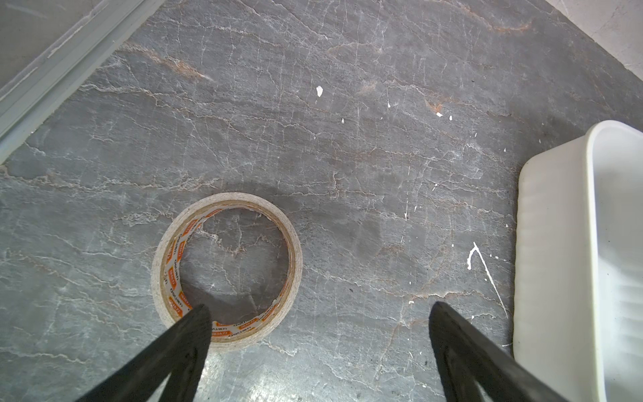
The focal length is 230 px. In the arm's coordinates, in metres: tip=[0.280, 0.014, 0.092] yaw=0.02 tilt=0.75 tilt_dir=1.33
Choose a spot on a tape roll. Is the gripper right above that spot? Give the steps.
Tape roll: pixel (244, 334)
Going straight down, the gripper lands at: (295, 294)
Gap right in the picture ~ -0.034 m
Gap up in the picture ~ -0.018 m
Picture right, in the arm's axes = (cos(yaw), sin(yaw)) = (cos(0.02), sin(0.02)) = (1.000, 0.020)
Picture up, in the arm's axes = (-sin(yaw), cos(yaw)) = (-0.020, 1.000)
Move = gap right * picture right + gap up * picture up = -0.034 * (1.000, 0.020) + (-0.018) * (-0.020, 1.000) = (-0.034, -0.019) m
New position = tip + move = (0.280, 0.014) + (-0.034, -0.019) = (0.246, -0.005) m
Distance to move = sqrt((-0.034)**2 + (-0.019)**2) = 0.039 m
Lined up (within 0.02 m)? 0.039 >= 0.02, so no
